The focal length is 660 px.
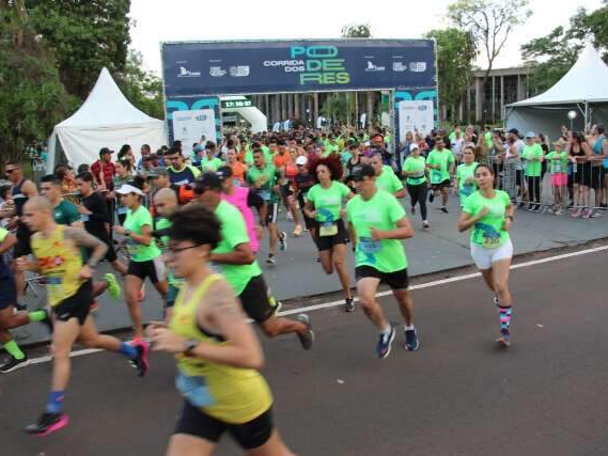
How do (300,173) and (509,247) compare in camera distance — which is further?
(300,173)

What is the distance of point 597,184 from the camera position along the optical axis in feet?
44.5

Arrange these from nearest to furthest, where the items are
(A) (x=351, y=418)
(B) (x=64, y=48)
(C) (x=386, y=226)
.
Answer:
(A) (x=351, y=418)
(C) (x=386, y=226)
(B) (x=64, y=48)

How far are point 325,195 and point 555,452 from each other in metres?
4.06

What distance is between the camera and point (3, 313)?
19.6 ft

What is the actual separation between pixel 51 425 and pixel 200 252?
2451 mm

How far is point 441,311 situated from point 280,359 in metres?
2.31

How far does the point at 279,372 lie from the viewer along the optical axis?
5.77 meters

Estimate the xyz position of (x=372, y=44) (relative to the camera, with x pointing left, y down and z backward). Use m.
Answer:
(-2.19, -5.88, -21.05)

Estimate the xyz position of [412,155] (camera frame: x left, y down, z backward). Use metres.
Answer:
(-2.17, -1.45, -13.11)

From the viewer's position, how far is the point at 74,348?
6.64 meters

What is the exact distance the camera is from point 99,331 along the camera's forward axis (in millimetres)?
7118

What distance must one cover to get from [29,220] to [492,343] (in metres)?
4.29

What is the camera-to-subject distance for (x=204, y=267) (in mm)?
2939

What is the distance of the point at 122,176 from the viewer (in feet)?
38.9

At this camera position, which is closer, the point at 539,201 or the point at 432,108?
the point at 539,201

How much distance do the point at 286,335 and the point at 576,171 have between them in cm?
933

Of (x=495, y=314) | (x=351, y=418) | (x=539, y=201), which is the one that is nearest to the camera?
(x=351, y=418)

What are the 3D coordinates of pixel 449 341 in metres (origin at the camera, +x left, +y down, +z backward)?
(-1.42, 1.11, -6.45)

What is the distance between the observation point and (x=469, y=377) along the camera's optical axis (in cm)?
548

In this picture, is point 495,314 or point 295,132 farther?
point 295,132

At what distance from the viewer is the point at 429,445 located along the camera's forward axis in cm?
431

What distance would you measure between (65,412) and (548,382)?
3.82m
